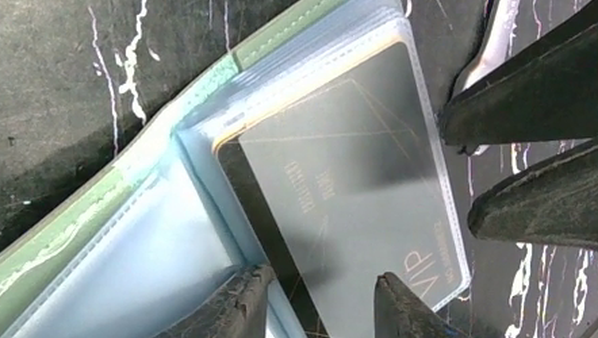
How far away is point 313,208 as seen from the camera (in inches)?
5.68

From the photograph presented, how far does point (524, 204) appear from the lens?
125 millimetres

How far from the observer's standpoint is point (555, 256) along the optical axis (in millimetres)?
333

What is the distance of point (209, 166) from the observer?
0.127m

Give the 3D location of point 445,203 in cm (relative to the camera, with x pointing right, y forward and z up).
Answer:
(4.4, 17.5, -1.1)

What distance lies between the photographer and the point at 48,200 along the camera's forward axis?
11.7cm

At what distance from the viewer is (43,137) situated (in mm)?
115

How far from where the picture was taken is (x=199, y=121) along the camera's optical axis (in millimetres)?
126

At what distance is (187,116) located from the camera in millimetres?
129

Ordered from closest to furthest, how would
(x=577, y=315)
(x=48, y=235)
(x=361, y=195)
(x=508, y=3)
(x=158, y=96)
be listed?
(x=48, y=235)
(x=158, y=96)
(x=361, y=195)
(x=508, y=3)
(x=577, y=315)

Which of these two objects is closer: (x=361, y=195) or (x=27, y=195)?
(x=27, y=195)

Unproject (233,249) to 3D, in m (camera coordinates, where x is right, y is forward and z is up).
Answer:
(-0.015, 0.138, -0.019)

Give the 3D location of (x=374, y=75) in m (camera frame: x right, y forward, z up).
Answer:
(0.019, 0.145, 0.023)

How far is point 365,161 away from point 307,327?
0.047 meters

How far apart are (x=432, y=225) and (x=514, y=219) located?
0.047 meters

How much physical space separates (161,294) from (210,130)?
36mm

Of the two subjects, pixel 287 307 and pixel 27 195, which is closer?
pixel 27 195

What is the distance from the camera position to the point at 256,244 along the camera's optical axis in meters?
0.138

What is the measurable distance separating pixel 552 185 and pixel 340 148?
0.164ft

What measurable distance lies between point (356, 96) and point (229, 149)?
36 millimetres

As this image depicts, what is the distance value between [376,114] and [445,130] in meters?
0.023

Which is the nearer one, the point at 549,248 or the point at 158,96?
the point at 158,96

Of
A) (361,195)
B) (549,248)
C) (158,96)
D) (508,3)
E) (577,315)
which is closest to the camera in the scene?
(158,96)
